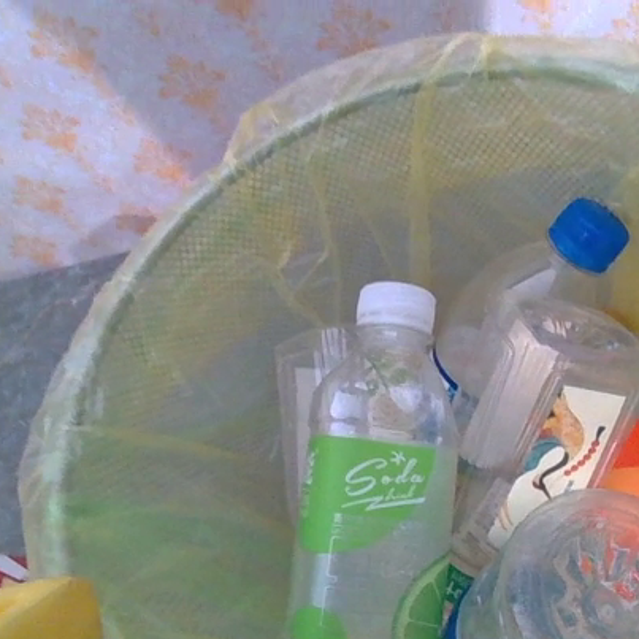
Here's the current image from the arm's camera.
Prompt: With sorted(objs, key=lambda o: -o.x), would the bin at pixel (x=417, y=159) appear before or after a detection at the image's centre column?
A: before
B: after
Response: A

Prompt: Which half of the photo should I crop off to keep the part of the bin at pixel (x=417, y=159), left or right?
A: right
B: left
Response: B

